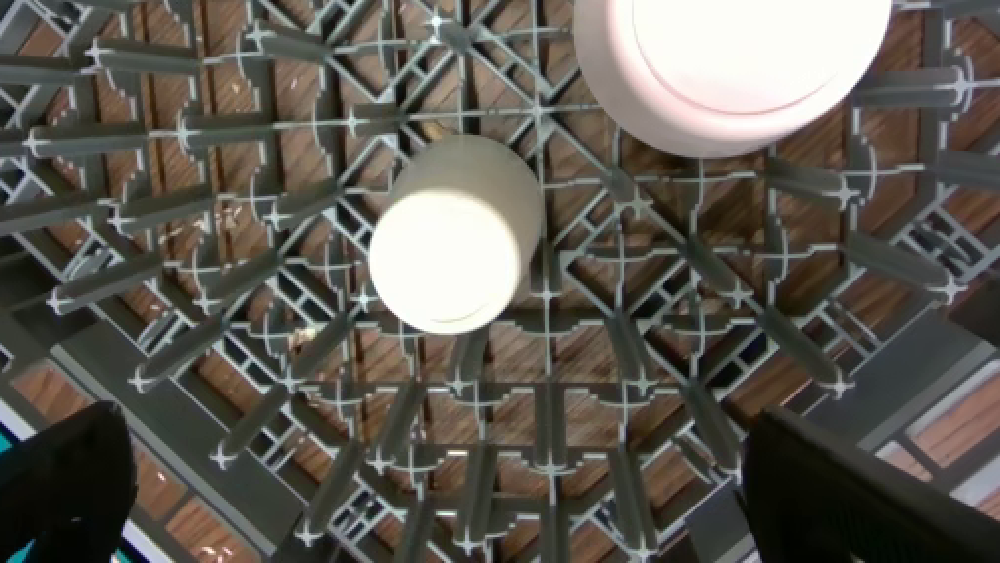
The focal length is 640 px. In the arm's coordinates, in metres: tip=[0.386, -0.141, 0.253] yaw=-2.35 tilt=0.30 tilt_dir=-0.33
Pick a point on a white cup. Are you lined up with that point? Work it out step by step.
White cup: at (462, 223)
Where the gripper would land: (490, 239)
Error right in the picture ≈ -0.010 m
Error up in the picture ≈ 0.006 m
Picture right, in the arm's axes = (cos(yaw), sin(yaw)) = (cos(-2.35), sin(-2.35)) = (-0.703, -0.711)
Picture up, in the arm's axes = (-sin(yaw), cos(yaw)) = (0.711, -0.703)
Move = error right * picture right + error up * picture up = -0.010 * (-0.703, -0.711) + 0.006 * (0.711, -0.703) = (0.011, 0.003) m
New position = tip + move = (0.386, -0.141) + (0.011, 0.003) = (0.397, -0.138) m
Length of the move = sqrt(0.011^2 + 0.003^2) = 0.011 m
Lined up (within 0.02 m)? 0.011 < 0.02, so yes
